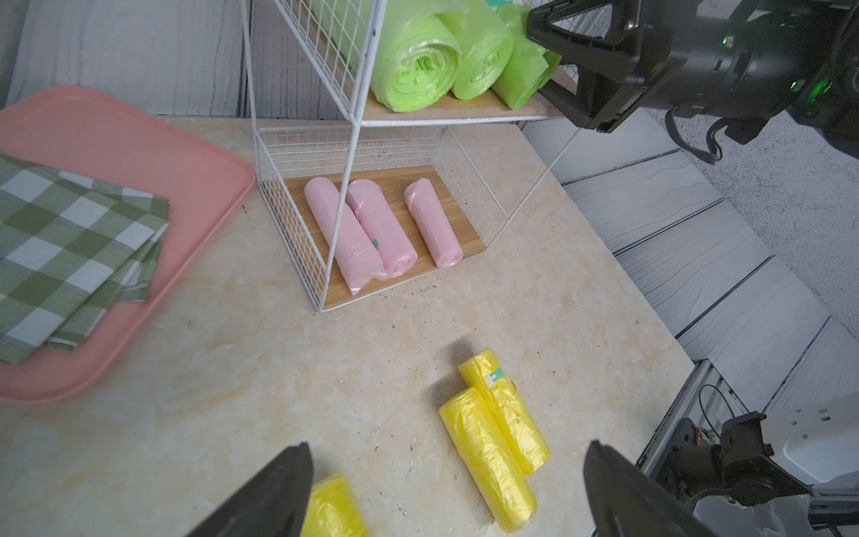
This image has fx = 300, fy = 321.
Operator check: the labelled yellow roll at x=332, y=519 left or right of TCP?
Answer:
Left
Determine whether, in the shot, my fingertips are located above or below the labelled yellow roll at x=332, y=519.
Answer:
Above
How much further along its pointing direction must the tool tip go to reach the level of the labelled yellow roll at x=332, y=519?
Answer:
72 millimeters
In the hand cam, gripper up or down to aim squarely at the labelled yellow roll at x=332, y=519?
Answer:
Down
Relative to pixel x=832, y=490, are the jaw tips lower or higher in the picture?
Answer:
Higher
